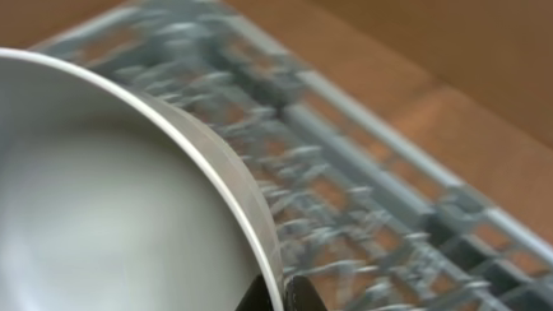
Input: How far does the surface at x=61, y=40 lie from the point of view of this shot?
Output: 34.6 centimetres
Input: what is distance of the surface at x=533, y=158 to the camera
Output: 48.6 centimetres
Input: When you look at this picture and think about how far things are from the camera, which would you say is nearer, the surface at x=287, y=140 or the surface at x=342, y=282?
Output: The surface at x=342, y=282
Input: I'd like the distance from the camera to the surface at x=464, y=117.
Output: 50.6 centimetres
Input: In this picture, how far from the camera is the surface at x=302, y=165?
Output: 40.9 centimetres
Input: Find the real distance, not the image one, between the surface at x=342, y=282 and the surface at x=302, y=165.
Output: 11.7 centimetres
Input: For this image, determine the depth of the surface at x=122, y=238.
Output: 13.5 centimetres
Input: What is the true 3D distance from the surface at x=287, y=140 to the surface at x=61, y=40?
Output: 22.0 centimetres
